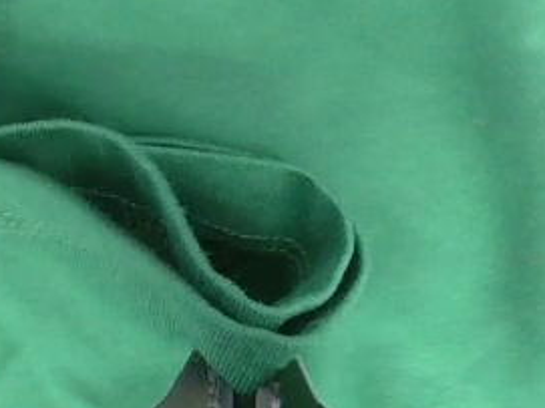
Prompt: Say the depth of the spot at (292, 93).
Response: 146 mm

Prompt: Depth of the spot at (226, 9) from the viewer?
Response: 142 mm

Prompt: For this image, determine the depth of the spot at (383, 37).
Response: 142 mm

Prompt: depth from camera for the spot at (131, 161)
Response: 149 mm

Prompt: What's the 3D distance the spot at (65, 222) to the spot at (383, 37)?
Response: 72 mm

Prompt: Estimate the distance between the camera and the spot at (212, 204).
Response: 153 mm

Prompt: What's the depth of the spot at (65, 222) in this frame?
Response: 158 mm

